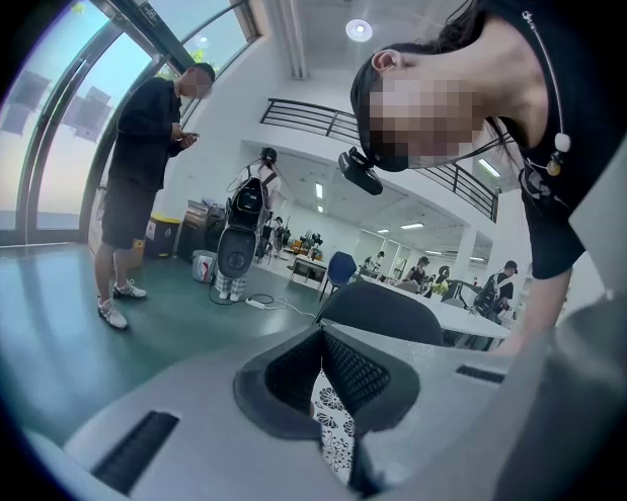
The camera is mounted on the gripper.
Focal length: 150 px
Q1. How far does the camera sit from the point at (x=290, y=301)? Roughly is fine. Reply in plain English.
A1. The range from the camera to the point at (x=290, y=301) is 197 cm.

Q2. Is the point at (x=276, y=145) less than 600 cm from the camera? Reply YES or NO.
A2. YES.

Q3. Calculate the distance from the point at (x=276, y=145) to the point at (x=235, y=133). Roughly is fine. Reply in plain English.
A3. A string stretched from the point at (x=276, y=145) to the point at (x=235, y=133) would measure 83 cm.

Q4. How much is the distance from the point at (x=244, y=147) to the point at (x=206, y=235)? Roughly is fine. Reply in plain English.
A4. From the point at (x=244, y=147) to the point at (x=206, y=235) it is 219 cm.

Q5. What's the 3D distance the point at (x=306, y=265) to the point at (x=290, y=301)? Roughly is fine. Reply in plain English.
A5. The distance of the point at (x=306, y=265) from the point at (x=290, y=301) is about 91 cm.

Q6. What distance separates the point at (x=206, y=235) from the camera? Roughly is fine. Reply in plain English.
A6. Relative to the camera, the point at (x=206, y=235) sits at a depth of 179 cm.

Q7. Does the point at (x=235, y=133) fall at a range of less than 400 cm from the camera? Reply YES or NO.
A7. YES.

